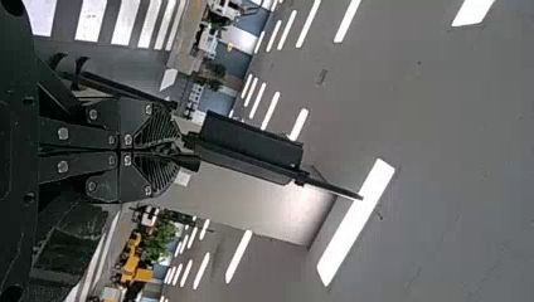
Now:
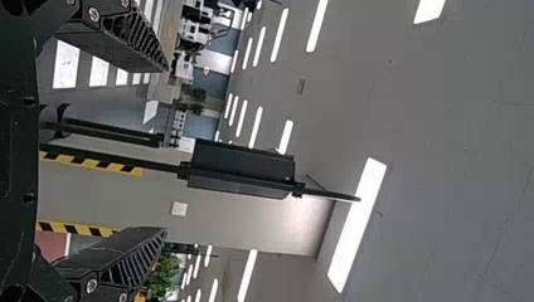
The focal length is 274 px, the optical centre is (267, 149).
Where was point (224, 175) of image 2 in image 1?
[230, 151]
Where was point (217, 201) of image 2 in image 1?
[219, 177]
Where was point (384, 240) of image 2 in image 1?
[379, 243]
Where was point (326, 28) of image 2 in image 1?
[358, 19]
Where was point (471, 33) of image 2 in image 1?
[513, 43]
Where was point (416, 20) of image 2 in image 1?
[454, 23]
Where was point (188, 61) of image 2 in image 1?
[213, 34]
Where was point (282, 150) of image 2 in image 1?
[293, 137]
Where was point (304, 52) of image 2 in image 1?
[331, 42]
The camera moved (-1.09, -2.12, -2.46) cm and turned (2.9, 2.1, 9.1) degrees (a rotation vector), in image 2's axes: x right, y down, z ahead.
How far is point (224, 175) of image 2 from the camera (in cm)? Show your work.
In image 1: (230, 151)
Lens distortion: small
Corrected for the turn = (230, 151) rotated by (-2.9, -2.1, -9.1) degrees = (222, 172)
Shift in y = 172 - 175 = -3 px, too small to triangulate
Depth by eye ~ 169.6 cm
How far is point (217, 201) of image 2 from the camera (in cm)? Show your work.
In image 1: (219, 177)
Lens distortion: small
Corrected for the turn = (219, 177) rotated by (-2.9, -2.1, -9.1) degrees = (214, 199)
Shift in x = 214 - 217 = -3 px, too small to triangulate
Depth by eye ~ 246.9 cm
